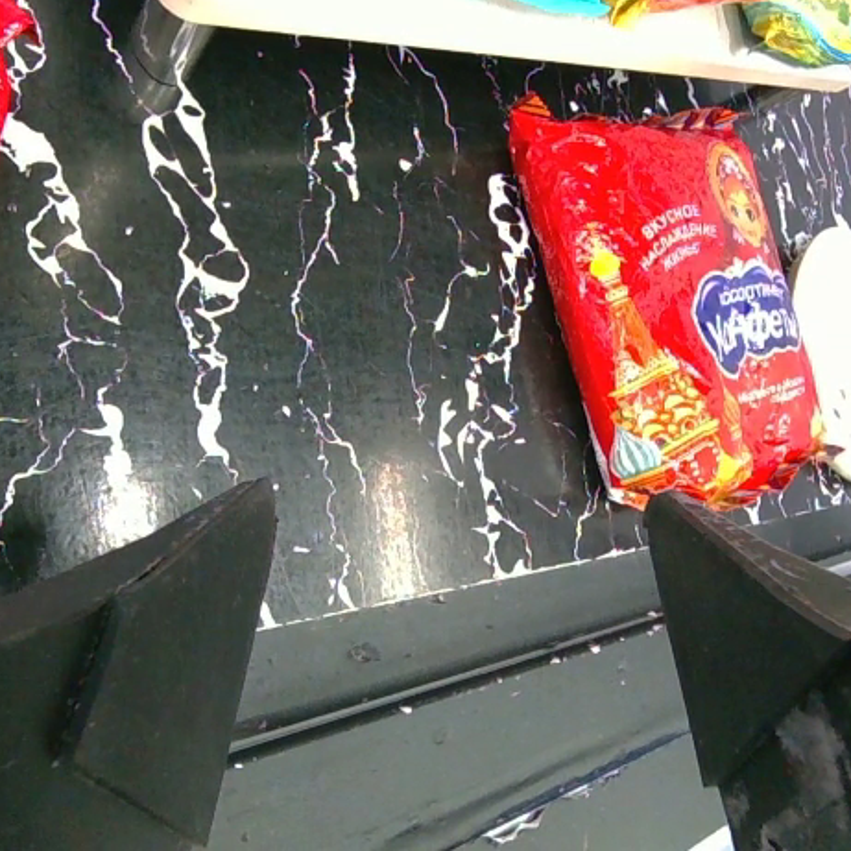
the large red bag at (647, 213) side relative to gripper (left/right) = right
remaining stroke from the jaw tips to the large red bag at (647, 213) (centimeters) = 23.4
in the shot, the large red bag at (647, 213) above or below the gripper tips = above
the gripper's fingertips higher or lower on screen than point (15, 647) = higher
